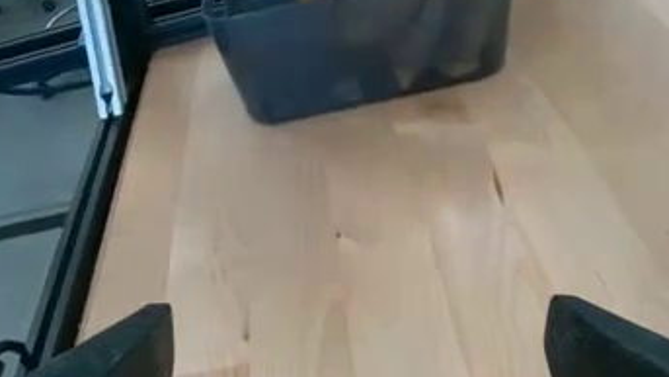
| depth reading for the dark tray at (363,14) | 15.7 inches |
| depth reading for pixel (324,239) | 13.5 inches |
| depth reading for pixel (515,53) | 17.6 inches |
